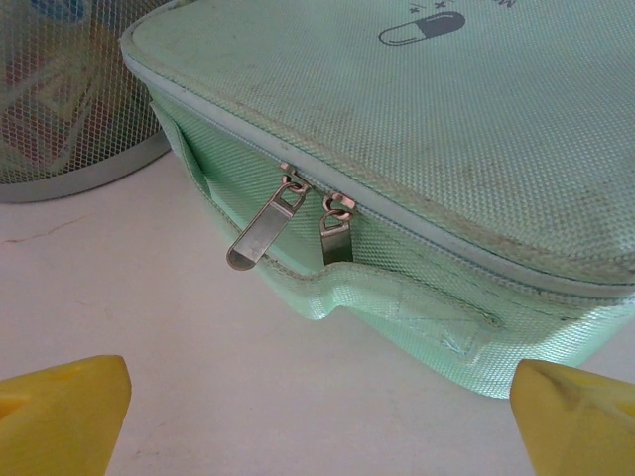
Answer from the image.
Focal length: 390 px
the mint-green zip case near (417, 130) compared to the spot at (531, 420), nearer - The spot at (531, 420)
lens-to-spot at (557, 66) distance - 13.3 cm
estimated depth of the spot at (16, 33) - 18.6 cm
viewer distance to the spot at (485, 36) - 15.5 cm
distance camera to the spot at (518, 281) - 9.2 cm
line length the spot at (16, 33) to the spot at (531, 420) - 25.7 cm
